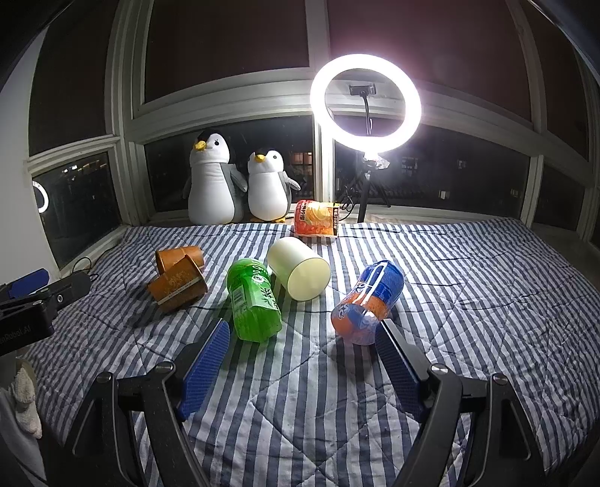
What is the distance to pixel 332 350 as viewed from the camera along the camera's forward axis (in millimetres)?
273

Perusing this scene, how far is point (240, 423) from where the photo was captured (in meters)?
0.19

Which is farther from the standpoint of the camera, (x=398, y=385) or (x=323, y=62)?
(x=323, y=62)

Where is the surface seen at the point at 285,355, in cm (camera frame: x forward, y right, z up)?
(26.9, -2.0, -11.9)

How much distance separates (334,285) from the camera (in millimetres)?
390

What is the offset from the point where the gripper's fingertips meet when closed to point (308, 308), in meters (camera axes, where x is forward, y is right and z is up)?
(0.214, 0.009, -0.037)

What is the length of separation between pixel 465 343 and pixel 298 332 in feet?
0.79

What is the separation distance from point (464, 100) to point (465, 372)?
75.5 cm

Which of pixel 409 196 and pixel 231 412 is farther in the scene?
pixel 409 196

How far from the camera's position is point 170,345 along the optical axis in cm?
27.5

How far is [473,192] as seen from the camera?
660mm

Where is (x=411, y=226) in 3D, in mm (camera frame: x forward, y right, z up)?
(574, 301, 89)

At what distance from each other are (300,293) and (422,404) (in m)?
0.29

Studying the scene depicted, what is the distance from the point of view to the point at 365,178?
59.2 cm

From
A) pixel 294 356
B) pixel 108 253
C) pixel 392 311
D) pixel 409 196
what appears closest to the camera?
pixel 294 356

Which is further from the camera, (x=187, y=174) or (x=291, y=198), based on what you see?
(x=187, y=174)

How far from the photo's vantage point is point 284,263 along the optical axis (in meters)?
0.35

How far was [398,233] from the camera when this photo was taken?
1.825 ft

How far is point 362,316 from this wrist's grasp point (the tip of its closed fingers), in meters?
0.14

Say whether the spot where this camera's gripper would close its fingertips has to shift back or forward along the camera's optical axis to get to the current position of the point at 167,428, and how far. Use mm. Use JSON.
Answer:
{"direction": "back", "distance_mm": 83}

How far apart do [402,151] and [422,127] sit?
115mm

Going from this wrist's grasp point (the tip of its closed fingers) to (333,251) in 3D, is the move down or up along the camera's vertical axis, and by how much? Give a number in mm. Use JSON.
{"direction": "up", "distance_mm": 53}

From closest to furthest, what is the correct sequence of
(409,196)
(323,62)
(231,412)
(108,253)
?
(231,412) → (323,62) → (108,253) → (409,196)

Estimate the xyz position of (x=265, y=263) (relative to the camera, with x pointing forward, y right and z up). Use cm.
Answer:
(45.5, -7.1, -0.8)

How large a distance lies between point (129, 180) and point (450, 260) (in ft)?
3.52

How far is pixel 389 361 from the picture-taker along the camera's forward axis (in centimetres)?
9.6

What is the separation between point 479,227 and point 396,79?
468mm
